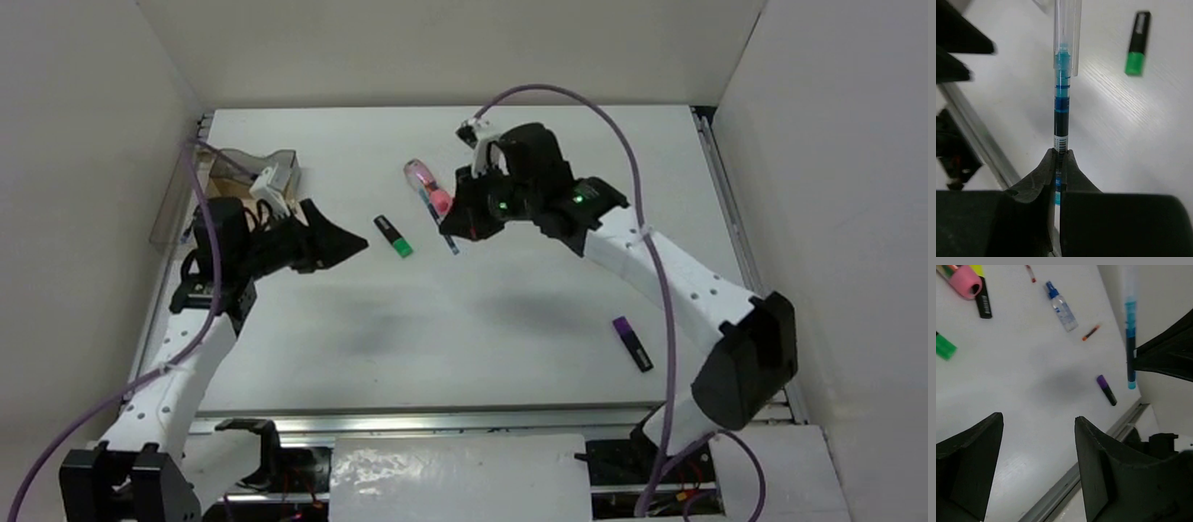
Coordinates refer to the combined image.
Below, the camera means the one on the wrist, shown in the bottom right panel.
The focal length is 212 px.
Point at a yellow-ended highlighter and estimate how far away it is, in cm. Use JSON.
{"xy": [982, 299], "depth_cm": 37.3}
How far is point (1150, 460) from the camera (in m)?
0.068
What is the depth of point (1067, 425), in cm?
48.4
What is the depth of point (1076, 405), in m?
0.520
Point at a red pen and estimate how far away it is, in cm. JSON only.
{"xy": [1091, 332], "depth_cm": 63.3}
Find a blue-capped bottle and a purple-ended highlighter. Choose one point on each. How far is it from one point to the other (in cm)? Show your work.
Blue-capped bottle: at (1061, 305), depth ≈ 52.5 cm
Purple-ended highlighter: at (1106, 389), depth ≈ 61.2 cm
Offset across the image ≈ 24.9 cm
Depth offset = 61.2 - 52.5 = 8.7 cm
Total distance = sqrt(offset across the image^2 + depth offset^2) = sqrt(24.9^2 + 8.7^2) = 26.4 cm
